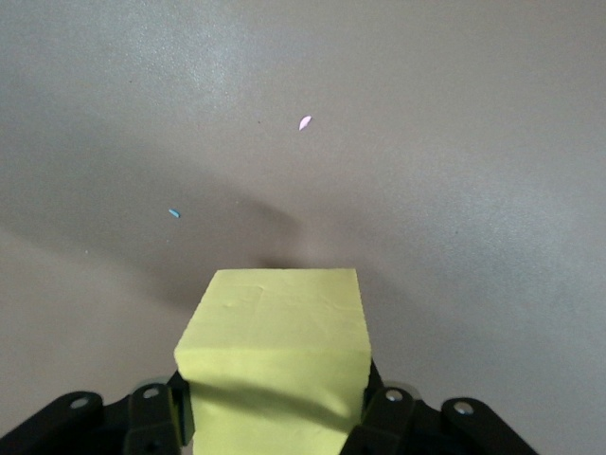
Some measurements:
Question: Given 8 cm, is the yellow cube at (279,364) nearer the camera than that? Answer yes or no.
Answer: no

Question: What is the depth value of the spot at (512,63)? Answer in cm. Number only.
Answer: 20

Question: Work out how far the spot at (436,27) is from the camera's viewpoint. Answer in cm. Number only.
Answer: 19

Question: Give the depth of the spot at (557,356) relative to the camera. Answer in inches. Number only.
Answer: 9

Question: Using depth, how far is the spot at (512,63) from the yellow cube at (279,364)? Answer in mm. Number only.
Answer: 195

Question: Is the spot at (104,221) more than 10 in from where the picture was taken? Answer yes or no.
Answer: no

